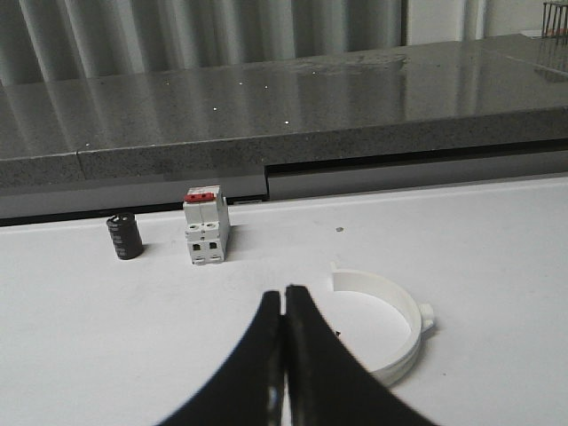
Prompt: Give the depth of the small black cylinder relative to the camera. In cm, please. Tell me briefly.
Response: 47.8 cm.

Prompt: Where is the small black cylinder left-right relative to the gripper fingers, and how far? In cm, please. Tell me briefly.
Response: From here, 17.8 cm left.

